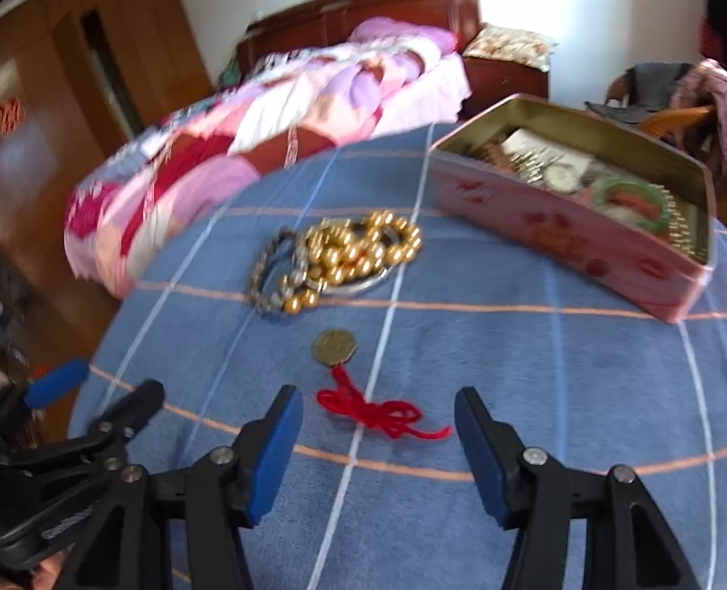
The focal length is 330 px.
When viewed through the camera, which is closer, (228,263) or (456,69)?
(228,263)

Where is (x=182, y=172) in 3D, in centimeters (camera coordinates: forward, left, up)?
(69.1, 46.1, 31.7)

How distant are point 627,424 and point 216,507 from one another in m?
0.162

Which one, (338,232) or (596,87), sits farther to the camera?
(596,87)

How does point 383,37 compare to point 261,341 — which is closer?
point 261,341

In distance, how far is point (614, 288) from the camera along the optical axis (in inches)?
5.89

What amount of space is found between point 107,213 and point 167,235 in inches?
18.54

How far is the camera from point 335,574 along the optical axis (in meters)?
0.093

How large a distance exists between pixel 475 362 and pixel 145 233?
68.9cm

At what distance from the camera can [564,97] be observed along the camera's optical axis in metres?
1.636

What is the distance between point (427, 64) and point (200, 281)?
4.949 ft

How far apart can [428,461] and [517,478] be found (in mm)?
62

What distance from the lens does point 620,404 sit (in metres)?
0.110

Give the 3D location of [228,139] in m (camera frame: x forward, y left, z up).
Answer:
(0.712, 0.346, 0.401)

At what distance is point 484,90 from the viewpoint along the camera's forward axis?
160.1 cm

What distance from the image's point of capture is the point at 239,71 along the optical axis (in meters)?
2.263

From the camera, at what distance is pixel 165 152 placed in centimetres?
74.2

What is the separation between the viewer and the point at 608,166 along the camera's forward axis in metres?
0.216

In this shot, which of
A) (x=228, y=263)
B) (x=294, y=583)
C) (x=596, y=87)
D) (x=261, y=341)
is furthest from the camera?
(x=596, y=87)

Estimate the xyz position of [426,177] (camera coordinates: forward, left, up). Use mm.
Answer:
(265, -54, 103)

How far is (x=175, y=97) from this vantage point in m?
2.389

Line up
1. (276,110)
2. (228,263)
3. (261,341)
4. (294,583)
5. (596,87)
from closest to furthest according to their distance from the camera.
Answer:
(294,583) → (261,341) → (228,263) → (276,110) → (596,87)

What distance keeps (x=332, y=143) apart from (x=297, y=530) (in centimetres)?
67.7
